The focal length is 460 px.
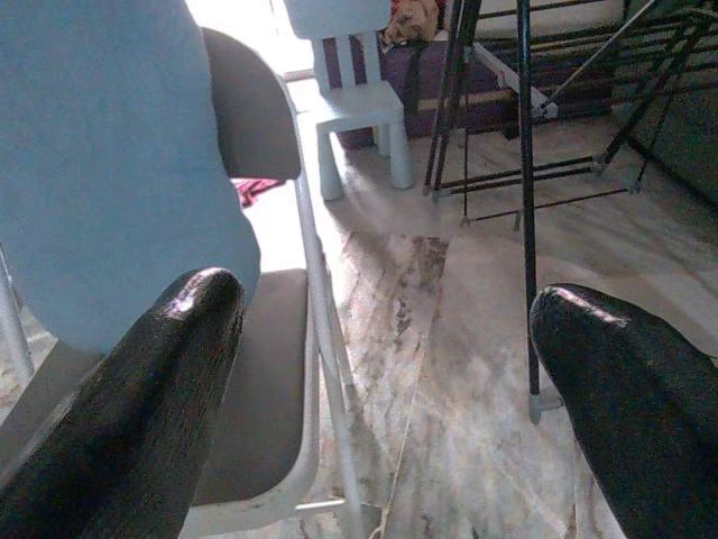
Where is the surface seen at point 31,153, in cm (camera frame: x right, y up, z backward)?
(-32.9, 11.4, -45.6)

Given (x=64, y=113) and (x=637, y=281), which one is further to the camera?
(x=637, y=281)

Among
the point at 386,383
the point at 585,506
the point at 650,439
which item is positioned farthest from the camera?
the point at 386,383

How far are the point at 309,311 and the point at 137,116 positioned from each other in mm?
292

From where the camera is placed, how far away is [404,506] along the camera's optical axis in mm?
754

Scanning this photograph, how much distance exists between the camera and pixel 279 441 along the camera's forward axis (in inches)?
17.79

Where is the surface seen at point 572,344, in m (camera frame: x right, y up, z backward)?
(0.040, -0.014, -0.088)

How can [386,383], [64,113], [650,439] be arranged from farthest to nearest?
[386,383], [64,113], [650,439]

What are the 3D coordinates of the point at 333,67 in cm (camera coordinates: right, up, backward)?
(-9.2, 62.5, -143.6)

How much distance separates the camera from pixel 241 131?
0.520 meters

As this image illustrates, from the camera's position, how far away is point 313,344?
558 mm

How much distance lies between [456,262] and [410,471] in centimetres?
55.0

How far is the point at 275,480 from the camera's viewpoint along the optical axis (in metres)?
0.424

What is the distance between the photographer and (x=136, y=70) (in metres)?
0.438

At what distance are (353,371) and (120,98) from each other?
2.221ft

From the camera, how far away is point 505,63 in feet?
2.573

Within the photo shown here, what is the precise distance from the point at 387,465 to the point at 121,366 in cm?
81.7

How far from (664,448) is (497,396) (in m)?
0.875

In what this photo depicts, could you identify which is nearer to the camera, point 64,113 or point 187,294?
point 187,294

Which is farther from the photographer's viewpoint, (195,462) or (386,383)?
(386,383)

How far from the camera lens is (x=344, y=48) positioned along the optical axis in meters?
1.396

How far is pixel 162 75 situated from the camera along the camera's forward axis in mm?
443

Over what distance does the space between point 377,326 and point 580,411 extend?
38.22 inches
